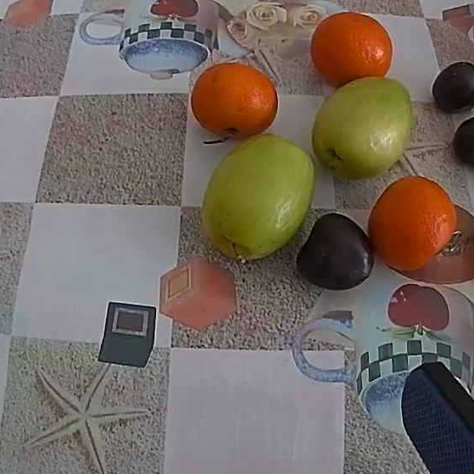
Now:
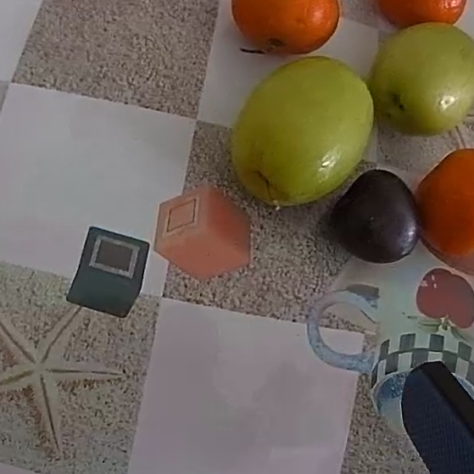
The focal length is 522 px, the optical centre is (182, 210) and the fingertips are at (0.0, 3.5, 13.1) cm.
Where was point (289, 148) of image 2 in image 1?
[238, 213]
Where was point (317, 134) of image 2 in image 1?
[258, 199]
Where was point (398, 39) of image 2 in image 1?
[328, 101]
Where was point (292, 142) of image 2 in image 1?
[239, 209]
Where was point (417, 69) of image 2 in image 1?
[342, 125]
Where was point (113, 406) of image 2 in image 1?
[144, 438]
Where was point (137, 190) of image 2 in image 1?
[141, 268]
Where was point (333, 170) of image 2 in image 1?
[283, 223]
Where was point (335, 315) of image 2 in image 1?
[315, 340]
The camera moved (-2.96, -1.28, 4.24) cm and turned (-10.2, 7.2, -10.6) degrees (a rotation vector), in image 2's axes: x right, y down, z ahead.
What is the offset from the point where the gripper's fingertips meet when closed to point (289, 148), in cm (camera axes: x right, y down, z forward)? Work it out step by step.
In image 1: (238, 213)
Lens distortion: small
With the camera's turn undone = (238, 213) rotated by (10.2, -7.2, 10.6) degrees = (180, 124)
Disparity in x = 180 − 289 = -109 px
Pixels from centre = 180 − 182 = -2 px
Depth = (focal length × move right − pixels from centre × move ahead) ÷ disparity = (522 × (-2.96) − (-2) × 4.24) ÷ (-109) = (-1545.12 − (-8.48)) ÷ (-109) = -1536.64 ÷ (-109) = 14.1 cm
Right of the camera = (x − centre x) × depth ÷ focal length = (289 − 182) × 14.1 ÷ 522 = 2.9 cm
Down from the camera = (y − centre y) × depth ÷ focal length = (148 − 210) × 14.1 ÷ 522 = -1.7 cm
Offset = (right, down, depth) − fingertips = (2.9, -1.7, 14.1) − (0.0, 3.5, 13.1) = (2.9, -5.2, 1.0) cm
If I closed now, would that point be between the fingertips? no
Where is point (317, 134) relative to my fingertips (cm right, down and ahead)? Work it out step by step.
In image 1: (258, 199)
Lens distortion: small
With the camera's turn undone = (258, 199) rotated by (10.2, -7.2, 10.6) degrees = (202, 114)
Disparity in x = 202 − 317 = -115 px
Pixels from centre = 202 − 182 = 20 px
Depth = (focal length × move right − pixels from centre × move ahead) ÷ disparity = (522 × (-2.96) − 20 × 4.24) ÷ (-115) = (-1545.12 − 84.8) ÷ (-115) = -1629.92 ÷ (-115) = 14.2 cm
Right of the camera = (x − centre x) × depth ÷ focal length = (317 − 182) × 14.2 ÷ 522 = 3.7 cm
Down from the camera = (y − centre y) × depth ÷ focal length = (134 − 210) × 14.2 ÷ 522 = -2.1 cm
Offset = (right, down, depth) − fingertips = (3.7, -2.1, 14.2) − (0.0, 3.5, 13.1) = (3.7, -5.6, 1.1) cm
If I closed now, would that point be between the fingertips? no
